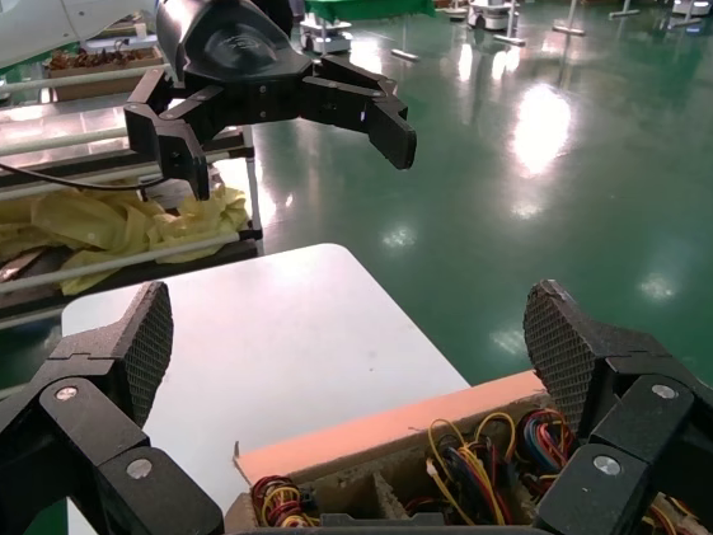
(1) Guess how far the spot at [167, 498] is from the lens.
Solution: around 3.0 inches
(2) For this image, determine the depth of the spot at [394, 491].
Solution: around 17.2 inches
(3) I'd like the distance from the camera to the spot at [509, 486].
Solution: around 16.9 inches
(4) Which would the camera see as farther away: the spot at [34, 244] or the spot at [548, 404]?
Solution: the spot at [34, 244]
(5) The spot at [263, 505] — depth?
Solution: around 15.5 inches
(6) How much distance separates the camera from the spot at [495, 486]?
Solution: around 16.7 inches
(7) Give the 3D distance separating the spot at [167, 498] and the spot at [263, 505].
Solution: around 13.7 inches
